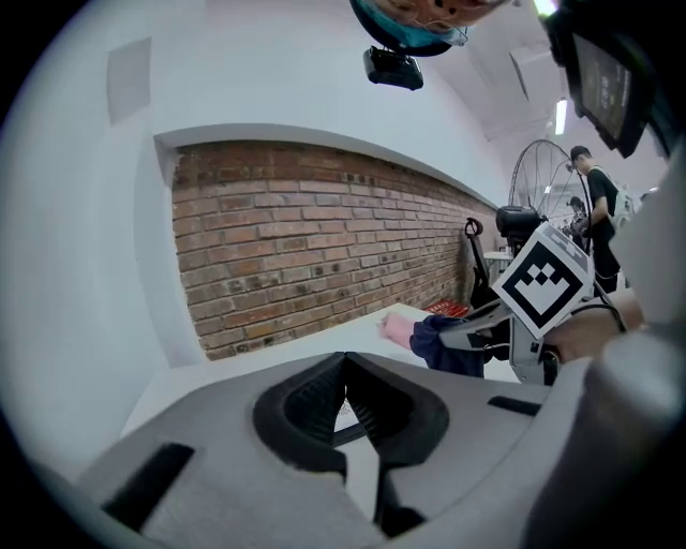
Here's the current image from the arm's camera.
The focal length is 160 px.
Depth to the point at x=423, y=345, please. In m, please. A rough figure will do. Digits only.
0.23
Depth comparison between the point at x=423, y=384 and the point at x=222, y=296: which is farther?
point at x=222, y=296
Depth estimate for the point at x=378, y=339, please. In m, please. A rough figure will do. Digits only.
0.38
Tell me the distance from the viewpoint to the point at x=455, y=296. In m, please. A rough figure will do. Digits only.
1.32
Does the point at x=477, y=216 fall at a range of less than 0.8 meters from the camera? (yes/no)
No.
